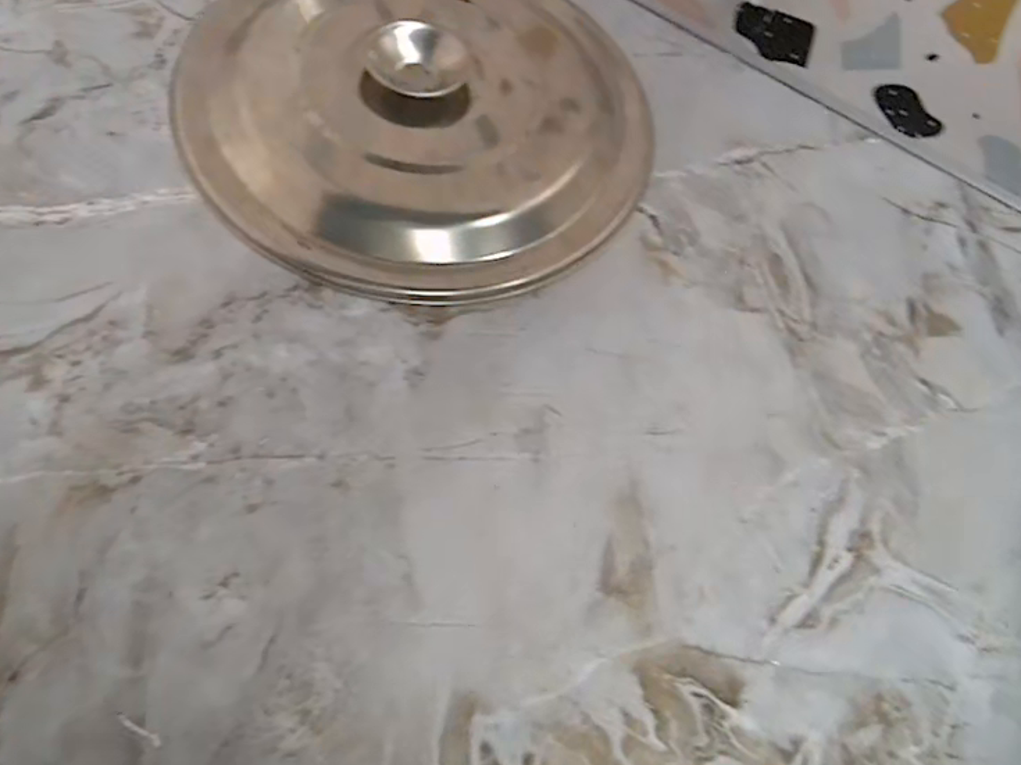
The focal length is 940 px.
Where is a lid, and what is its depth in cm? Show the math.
Pixel: (406, 113)
Edge pixels: (173, 83), (650, 162)
Size in the image = sqrt((650 - 173)**2 + (162 - 83)**2) = 483 px
Actual size ~ 25.9 cm
Depth = focal length * actual size / size in the image = 940 * 25.9 / 483 = 50.4 cm
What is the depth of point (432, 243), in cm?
45.7
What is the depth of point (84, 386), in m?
0.40
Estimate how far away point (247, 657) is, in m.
0.35
